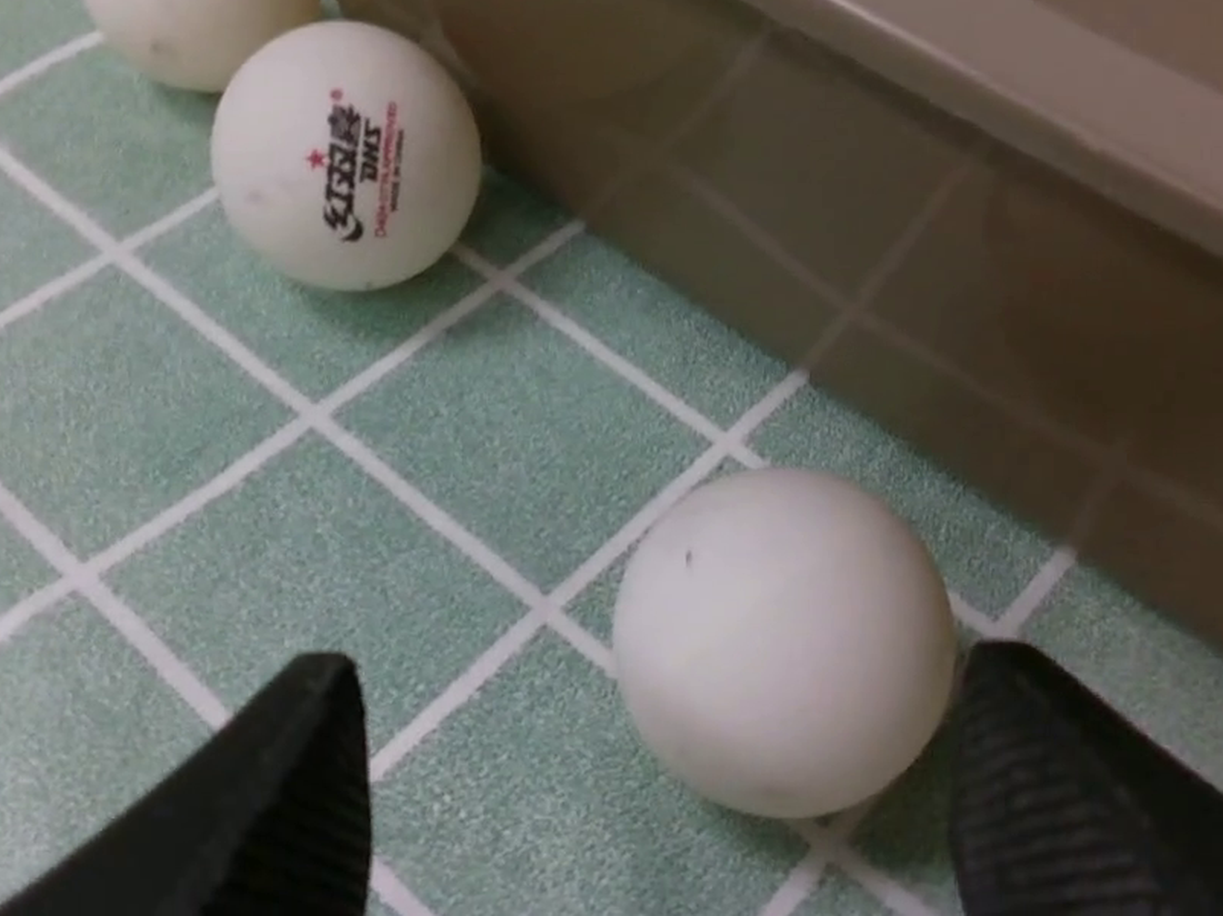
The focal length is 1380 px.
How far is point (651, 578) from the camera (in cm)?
15.9
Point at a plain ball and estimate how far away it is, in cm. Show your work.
Position in the image: (783, 628)
Opposite edges: (755, 472), (812, 816)
Size in pixels = sqrt((812 - 755)**2 + (816 - 472)**2) = 349 px
True size ~ 3.9 cm
Depth = focal length * true size / size in pixels = 1380 * 3.9 / 349 = 15.4 cm
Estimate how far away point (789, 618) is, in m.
0.15
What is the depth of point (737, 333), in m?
0.22
